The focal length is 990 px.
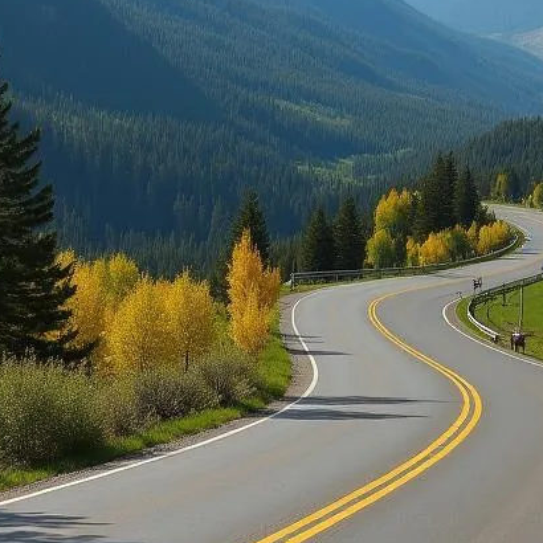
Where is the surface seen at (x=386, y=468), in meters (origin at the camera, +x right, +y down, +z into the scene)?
(1.82, 3.01, 15.89)

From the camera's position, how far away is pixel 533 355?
187 feet

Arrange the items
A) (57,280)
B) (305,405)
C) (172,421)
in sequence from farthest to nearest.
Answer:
(57,280), (305,405), (172,421)

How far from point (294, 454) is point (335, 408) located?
31.3ft

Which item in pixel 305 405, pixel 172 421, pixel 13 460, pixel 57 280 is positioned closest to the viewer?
pixel 13 460

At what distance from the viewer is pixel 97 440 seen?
58.1 feet

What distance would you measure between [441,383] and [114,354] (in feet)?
57.1

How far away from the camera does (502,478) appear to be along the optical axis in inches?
586

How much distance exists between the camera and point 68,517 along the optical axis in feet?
39.6

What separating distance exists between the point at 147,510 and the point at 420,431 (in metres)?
10.3

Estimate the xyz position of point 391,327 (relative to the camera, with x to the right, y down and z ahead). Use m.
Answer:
(7.34, 3.36, 60.93)

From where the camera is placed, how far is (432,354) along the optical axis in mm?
48124

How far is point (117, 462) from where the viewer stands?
54.7ft

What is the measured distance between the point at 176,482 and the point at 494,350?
135 feet

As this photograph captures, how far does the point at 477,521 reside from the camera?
38.3ft

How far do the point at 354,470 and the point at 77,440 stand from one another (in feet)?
15.5

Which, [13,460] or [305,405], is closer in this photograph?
[13,460]

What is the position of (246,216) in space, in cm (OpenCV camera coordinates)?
(-182, -449, 8088)

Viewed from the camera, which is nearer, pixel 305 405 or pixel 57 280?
pixel 305 405

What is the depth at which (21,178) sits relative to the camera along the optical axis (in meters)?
37.5

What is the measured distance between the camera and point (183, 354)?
4393 centimetres

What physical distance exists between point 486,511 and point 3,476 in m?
6.89
